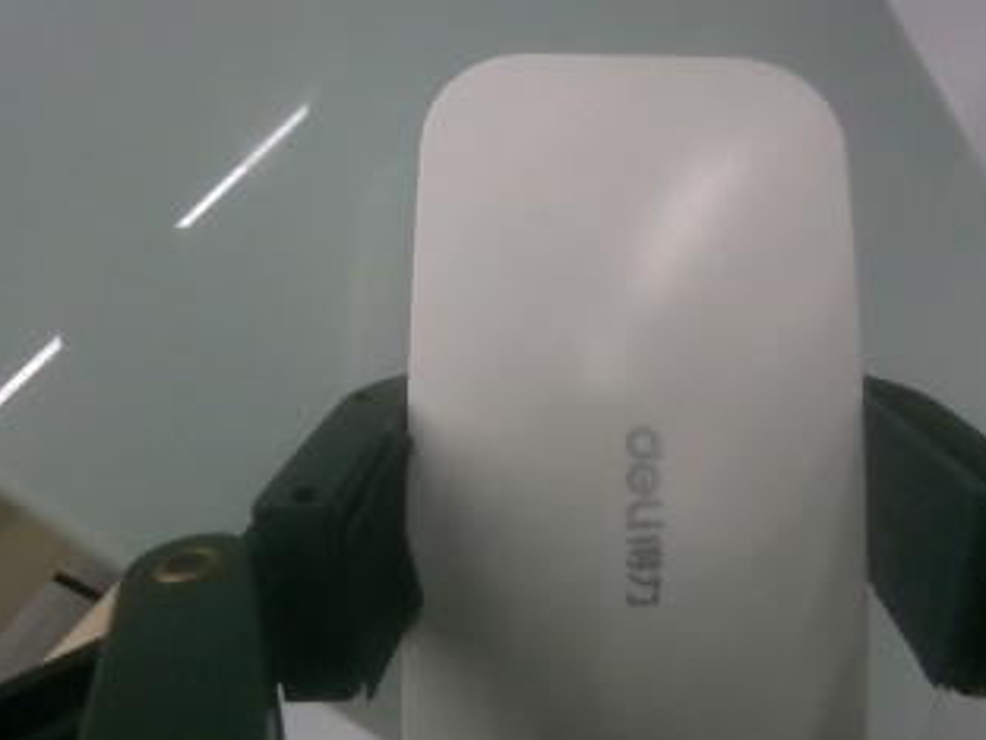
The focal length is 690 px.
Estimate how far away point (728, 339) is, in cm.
8.8
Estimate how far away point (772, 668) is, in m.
0.083
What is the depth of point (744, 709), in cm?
8.2
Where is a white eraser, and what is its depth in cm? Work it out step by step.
Pixel: (639, 466)
Edge pixels: (409, 407), (858, 407)
Size in the image = 858 − 409 = 449 px
Physical size ≈ 5.8 cm
Distance from the camera = focal length × physical size ÷ size in the image = 690 × 5.8 ÷ 449 = 8.9 cm
